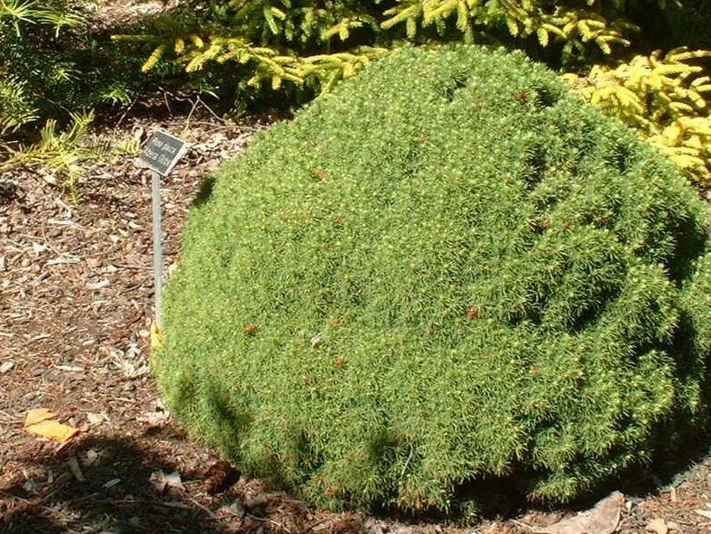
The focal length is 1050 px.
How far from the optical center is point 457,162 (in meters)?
3.41

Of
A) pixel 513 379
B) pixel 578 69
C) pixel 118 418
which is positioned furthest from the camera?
pixel 578 69

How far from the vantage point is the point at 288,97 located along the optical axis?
246 inches

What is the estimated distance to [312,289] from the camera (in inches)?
136

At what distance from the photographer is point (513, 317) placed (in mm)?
3328

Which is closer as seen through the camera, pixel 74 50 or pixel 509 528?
pixel 509 528

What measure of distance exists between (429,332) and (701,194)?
113 inches

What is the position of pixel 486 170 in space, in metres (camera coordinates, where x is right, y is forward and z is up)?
(0.42, 3.37, 0.31)

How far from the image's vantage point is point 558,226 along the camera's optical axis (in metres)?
3.36

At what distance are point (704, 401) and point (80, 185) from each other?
130 inches

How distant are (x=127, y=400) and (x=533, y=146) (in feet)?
6.06

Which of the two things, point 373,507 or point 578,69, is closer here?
point 373,507

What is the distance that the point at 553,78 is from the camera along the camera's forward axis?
3757mm

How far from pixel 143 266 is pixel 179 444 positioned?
132 cm

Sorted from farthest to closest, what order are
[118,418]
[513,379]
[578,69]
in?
[578,69] > [118,418] > [513,379]

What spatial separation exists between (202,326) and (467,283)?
3.09 ft

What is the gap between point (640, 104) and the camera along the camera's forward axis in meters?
5.29

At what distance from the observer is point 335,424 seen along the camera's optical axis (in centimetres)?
332

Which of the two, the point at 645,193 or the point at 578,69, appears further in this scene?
the point at 578,69

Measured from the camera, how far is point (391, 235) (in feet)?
11.1

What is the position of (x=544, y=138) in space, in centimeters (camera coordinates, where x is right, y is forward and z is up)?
(63, 348, 43)

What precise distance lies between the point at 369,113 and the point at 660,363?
131 centimetres

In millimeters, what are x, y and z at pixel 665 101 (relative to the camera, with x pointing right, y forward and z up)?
(1611, 5410, 859)
